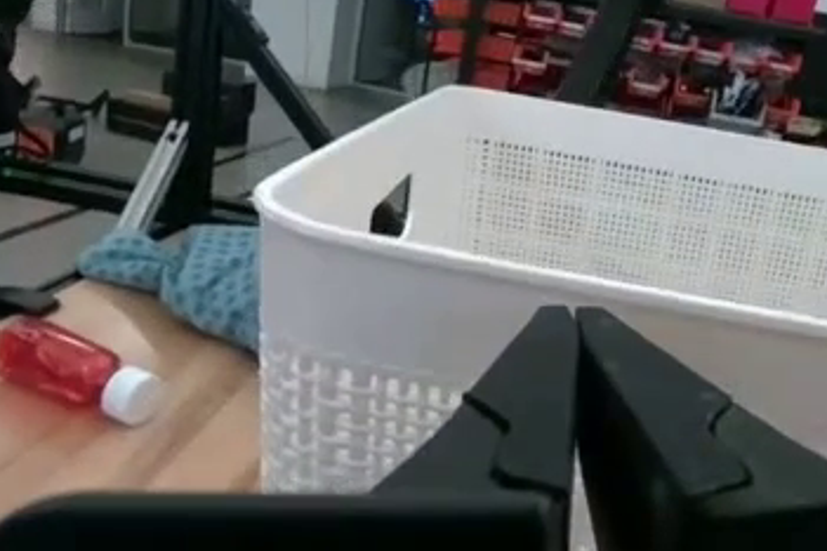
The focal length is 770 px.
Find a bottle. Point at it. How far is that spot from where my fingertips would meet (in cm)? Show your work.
Where the fingertips would meet: pixel (568, 334), depth ≈ 10.9 cm
Bottle: pixel (53, 363), depth ≈ 43.4 cm
Ahead = object depth − fingertip depth = 43.4 − 10.9 = 32.5 cm
Right of the fingertips ≈ -26.3 cm
Down from the fingertips ≈ 7.3 cm
Distance = √(ahead² + right² + down²) = √(32.5² + (-26.3)² + 7.3²) = 42.4 cm
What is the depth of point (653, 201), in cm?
40.0
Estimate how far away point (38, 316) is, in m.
0.526
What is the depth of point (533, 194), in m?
0.404
